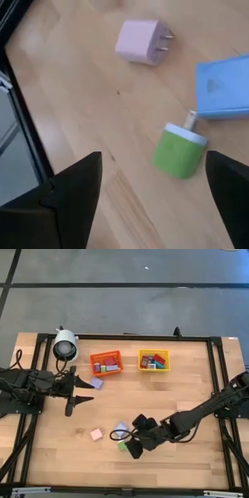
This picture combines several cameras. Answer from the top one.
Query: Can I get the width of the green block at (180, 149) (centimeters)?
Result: I'd put it at 3.8 centimeters.
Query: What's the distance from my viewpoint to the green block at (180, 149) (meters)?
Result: Estimated at 0.178 meters.
